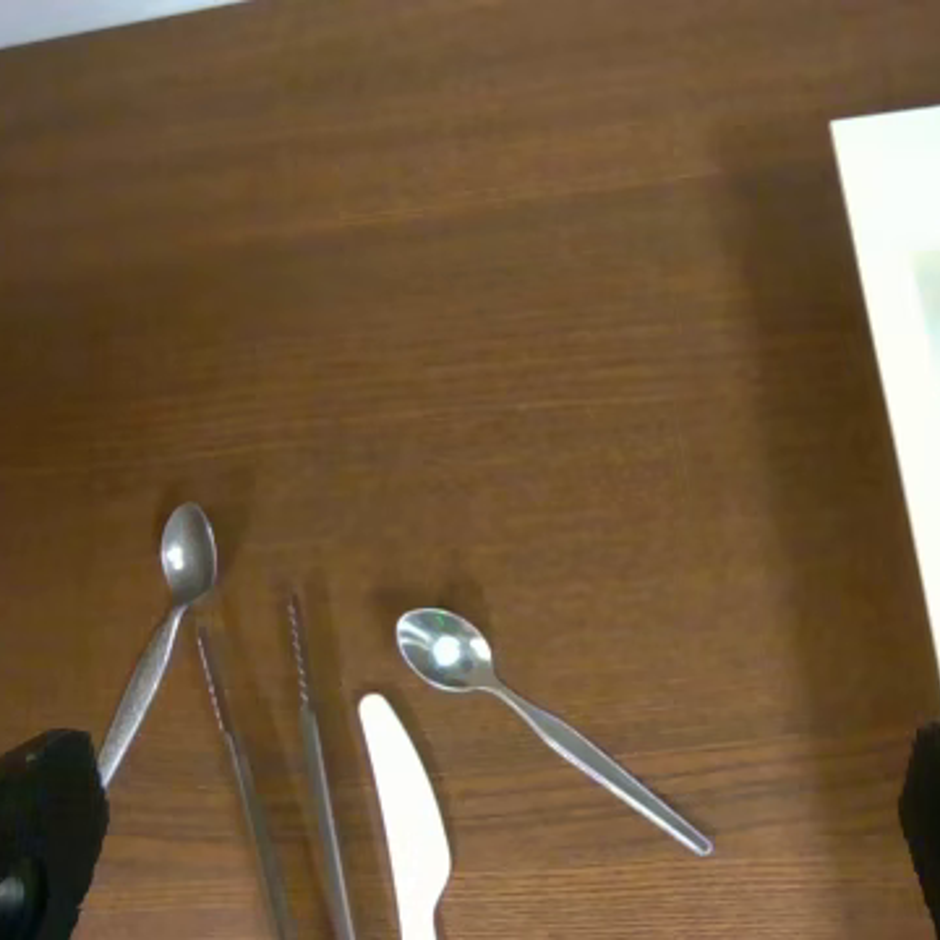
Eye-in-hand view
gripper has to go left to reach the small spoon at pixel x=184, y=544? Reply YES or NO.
YES
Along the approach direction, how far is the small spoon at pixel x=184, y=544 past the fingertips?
Approx. 23.3 centimeters.
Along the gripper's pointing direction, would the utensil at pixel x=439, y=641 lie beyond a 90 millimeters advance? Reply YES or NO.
YES
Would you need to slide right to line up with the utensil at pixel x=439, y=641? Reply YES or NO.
NO
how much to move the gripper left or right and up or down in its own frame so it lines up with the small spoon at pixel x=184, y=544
13.7 centimeters to the left; 11.0 centimeters down.
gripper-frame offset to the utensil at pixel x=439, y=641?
2.8 centimeters to the left; 13.2 centimeters down; 19.8 centimeters forward.
